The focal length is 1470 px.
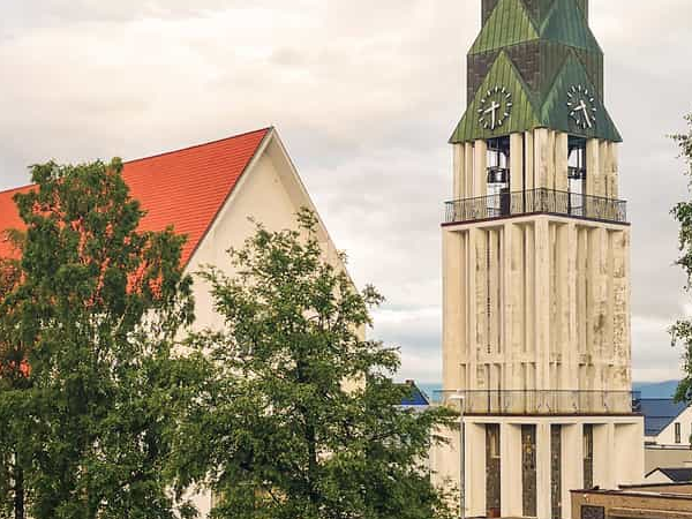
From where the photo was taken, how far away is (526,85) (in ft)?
214

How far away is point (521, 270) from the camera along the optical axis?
64751 millimetres

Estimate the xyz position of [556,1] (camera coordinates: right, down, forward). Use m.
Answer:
(9.51, -11.65, 65.93)

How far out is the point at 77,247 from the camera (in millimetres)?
32549

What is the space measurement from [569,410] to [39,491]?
35.6m

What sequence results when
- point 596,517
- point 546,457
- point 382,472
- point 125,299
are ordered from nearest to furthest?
point 382,472 < point 125,299 < point 596,517 < point 546,457

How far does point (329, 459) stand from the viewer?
2728cm

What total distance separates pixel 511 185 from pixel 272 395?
39639 millimetres

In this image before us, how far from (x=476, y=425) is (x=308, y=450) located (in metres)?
38.5

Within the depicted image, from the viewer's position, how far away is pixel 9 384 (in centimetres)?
3323

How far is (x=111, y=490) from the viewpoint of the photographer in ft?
99.1

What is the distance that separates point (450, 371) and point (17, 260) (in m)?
35.9

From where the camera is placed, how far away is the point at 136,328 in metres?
33.9

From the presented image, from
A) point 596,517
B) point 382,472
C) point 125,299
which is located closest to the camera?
point 382,472

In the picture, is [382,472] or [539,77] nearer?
[382,472]

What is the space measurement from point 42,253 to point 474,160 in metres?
37.1

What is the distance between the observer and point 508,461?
63.5 meters

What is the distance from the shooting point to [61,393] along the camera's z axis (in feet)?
104

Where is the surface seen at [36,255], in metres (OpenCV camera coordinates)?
(-6.75, -0.09, 32.37)

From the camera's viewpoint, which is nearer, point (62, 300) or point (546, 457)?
point (62, 300)

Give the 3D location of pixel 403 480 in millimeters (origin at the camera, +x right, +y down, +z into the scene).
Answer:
(1081, 4166, 27767)

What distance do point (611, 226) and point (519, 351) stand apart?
7.37 metres

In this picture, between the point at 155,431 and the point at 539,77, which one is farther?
the point at 539,77
